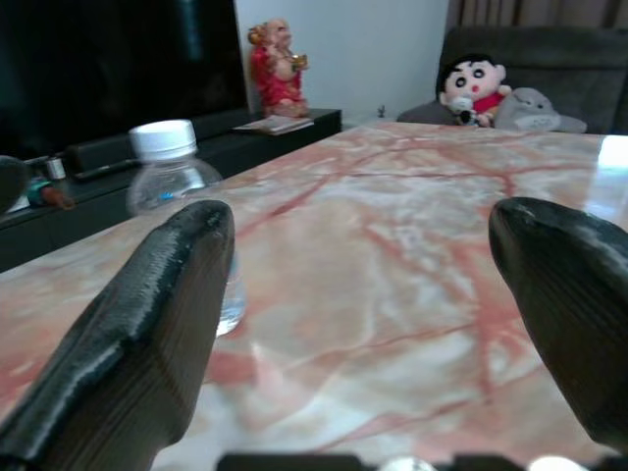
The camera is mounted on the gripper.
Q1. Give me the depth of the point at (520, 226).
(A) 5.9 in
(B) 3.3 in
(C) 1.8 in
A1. B

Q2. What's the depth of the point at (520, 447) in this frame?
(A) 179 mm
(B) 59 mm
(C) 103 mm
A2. A

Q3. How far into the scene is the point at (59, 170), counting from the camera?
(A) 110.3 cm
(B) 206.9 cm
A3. A

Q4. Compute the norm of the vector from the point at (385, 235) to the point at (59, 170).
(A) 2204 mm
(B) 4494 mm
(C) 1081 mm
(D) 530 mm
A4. C

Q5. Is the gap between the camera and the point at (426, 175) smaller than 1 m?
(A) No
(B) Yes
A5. B

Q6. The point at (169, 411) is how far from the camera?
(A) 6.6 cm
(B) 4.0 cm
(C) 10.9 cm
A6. A

